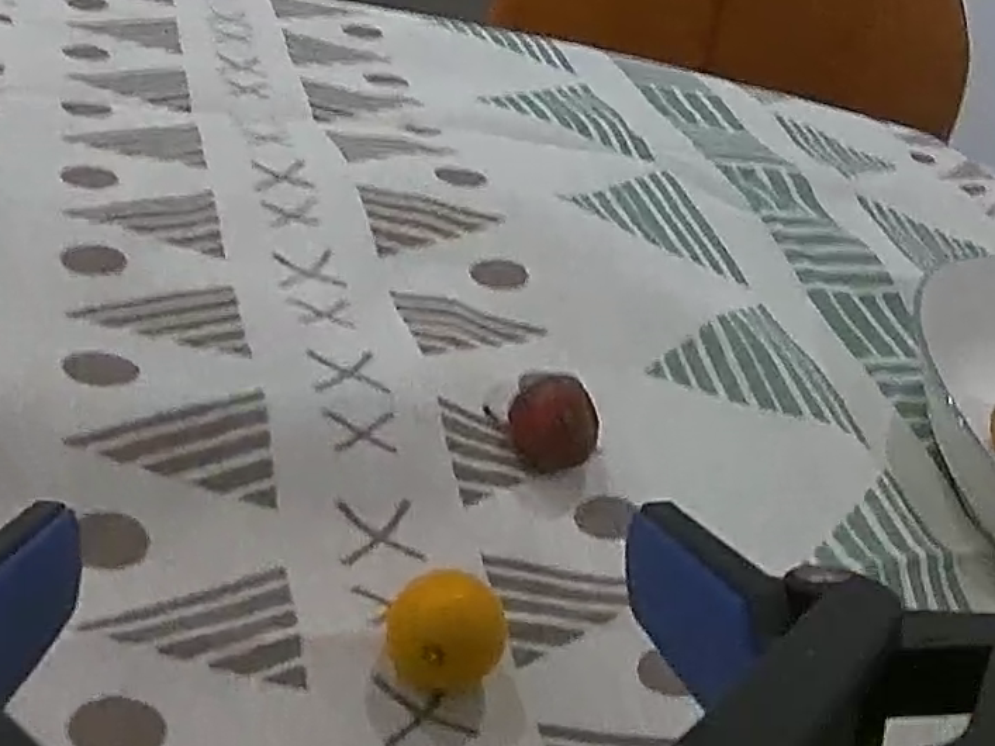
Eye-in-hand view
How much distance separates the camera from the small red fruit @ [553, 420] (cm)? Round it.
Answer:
26 centimeters
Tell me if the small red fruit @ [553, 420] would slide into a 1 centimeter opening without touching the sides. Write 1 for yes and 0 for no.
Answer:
0
